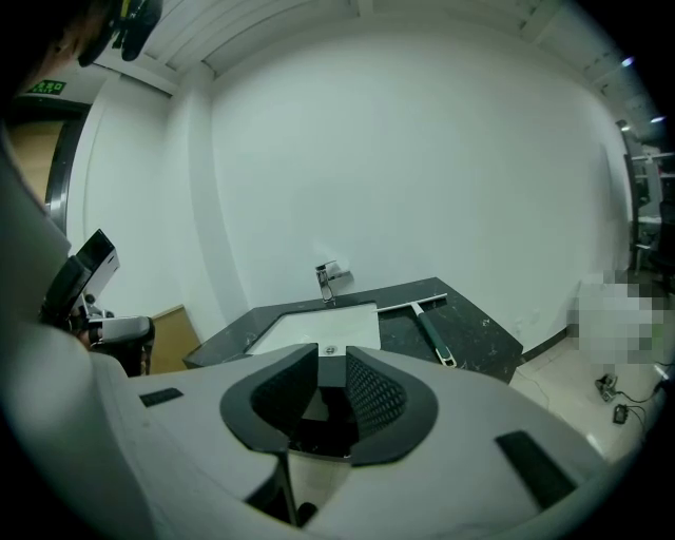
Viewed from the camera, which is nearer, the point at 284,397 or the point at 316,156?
the point at 284,397

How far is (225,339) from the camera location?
21.17 inches

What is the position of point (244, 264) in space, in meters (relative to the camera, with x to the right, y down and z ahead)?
(-0.520, -0.021, 0.827)

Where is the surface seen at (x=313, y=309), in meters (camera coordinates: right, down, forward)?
(-0.098, 0.182, 0.680)

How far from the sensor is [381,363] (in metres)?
0.078

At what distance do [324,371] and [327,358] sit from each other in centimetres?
4.2

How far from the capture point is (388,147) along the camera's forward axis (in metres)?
0.574

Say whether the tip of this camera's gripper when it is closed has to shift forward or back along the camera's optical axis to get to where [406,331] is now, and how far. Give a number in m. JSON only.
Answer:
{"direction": "forward", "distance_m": 0.258}

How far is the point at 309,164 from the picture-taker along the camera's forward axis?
65.5 centimetres

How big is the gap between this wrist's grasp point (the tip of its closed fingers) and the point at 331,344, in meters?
0.352

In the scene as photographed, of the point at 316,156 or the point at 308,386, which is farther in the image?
the point at 316,156

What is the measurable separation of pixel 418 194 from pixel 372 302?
0.489 m

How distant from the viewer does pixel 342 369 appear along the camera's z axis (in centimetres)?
30.2

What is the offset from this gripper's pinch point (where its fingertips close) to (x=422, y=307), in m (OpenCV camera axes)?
(0.270, 0.067, 0.336)

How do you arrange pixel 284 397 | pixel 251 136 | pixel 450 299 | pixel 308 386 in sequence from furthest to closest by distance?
1. pixel 251 136
2. pixel 450 299
3. pixel 308 386
4. pixel 284 397

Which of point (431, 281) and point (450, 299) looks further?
point (431, 281)

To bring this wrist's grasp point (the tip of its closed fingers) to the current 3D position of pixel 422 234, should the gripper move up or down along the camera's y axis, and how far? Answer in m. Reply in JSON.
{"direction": "up", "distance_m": 0.196}

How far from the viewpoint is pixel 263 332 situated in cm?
55.8

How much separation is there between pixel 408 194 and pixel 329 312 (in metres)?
0.599

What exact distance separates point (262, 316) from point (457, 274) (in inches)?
36.94

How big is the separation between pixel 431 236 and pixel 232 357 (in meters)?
0.874

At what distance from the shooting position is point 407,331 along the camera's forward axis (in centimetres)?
36.3

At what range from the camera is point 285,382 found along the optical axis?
0.232 ft

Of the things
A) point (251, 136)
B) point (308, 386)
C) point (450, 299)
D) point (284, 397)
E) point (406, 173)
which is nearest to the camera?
point (284, 397)

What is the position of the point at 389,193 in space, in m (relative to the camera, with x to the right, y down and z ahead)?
(0.227, -0.316, 0.620)

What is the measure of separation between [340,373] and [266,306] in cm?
69.6

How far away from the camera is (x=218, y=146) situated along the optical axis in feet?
2.292
